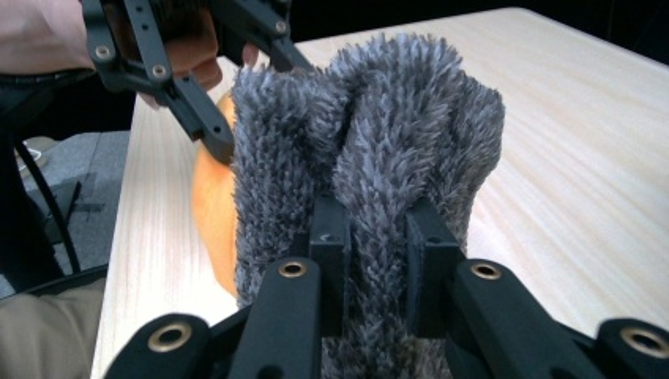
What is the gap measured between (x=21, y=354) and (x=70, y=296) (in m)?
0.069

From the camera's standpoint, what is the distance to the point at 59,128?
119.8 cm

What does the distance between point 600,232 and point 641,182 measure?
0.075m

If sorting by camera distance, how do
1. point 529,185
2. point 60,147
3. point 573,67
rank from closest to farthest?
1. point 529,185
2. point 573,67
3. point 60,147

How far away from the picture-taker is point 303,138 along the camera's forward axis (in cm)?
8.7

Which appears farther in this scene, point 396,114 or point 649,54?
point 649,54

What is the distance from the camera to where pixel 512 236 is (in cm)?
23.6

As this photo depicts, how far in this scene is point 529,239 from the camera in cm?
23.3

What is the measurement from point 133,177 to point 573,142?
1.287 ft

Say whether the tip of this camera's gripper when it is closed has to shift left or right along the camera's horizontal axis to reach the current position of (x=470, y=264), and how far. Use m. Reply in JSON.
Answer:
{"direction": "right", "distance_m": 0.020}

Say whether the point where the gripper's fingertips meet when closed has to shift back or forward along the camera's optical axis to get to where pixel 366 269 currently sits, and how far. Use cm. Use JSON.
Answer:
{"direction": "back", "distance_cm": 2.9}

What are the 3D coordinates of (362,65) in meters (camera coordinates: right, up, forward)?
(0.007, 0.030, 0.081)

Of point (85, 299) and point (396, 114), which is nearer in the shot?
point (396, 114)

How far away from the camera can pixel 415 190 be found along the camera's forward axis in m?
0.086

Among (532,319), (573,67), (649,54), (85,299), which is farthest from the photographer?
(649,54)

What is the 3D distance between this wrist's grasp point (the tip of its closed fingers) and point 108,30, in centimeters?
13.9

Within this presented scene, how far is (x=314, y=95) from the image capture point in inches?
3.29

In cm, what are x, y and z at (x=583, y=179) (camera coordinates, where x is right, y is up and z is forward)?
(20.0, 0.9, 27.3)

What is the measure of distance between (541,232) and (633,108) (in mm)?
220

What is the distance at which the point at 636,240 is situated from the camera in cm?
22.9

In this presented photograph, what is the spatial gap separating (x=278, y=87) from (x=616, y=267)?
245 millimetres

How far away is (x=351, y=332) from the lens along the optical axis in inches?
3.38

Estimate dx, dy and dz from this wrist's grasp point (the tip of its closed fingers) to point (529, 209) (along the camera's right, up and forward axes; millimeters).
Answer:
(136, -6, 140)

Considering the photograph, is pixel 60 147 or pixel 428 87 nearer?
pixel 428 87

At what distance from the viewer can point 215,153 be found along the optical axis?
0.487ft

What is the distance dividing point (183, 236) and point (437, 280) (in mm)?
219

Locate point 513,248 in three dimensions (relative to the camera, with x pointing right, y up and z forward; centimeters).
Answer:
(12.0, -3.9, 22.8)
